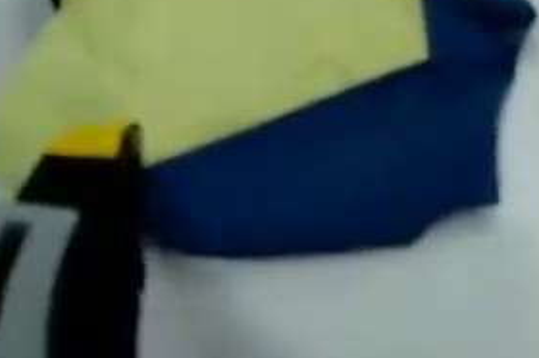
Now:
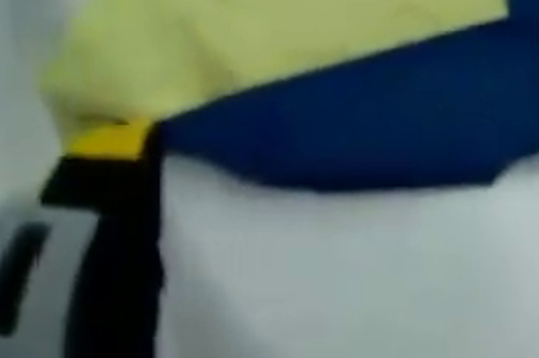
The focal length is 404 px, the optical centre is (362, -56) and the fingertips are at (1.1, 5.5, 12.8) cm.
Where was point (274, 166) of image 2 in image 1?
[196, 239]
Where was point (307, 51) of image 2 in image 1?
[220, 116]
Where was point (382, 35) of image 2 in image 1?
[293, 95]
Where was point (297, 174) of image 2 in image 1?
[220, 245]
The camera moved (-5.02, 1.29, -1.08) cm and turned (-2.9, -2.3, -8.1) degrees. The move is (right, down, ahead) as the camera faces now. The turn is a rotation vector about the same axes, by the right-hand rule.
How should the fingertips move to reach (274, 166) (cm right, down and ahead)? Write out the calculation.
Match in image 1: (196, 239)
Lens distortion: too large to triangulate
Depth ≈ 14.9 cm
Right of the camera ≈ -3.7 cm
Down from the camera ≈ 9.3 cm
From the fingertips = (right, down, depth) - fingertips = (-3.7, 9.3, 14.9) - (1.1, 5.5, 12.8) = (-4.8, 3.8, 2.1) cm
Would closing now pinch that exact spot? no
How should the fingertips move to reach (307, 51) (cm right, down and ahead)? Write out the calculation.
Match in image 1: (220, 116)
Lens distortion: too large to triangulate
Depth ≈ 21.5 cm
Right of the camera = (x - centre x) × depth / focal length = (307 - 362) × 21.5 / 404 = -2.9 cm
Down from the camera = (y - centre y) × depth / focal length = (51 - (-56)) × 21.5 / 404 = 5.7 cm
From the fingertips = (right, down, depth) - fingertips = (-2.9, 5.7, 21.5) - (1.1, 5.5, 12.8) = (-4.0, 0.2, 8.7) cm
Would closing now pinch that exact spot? no
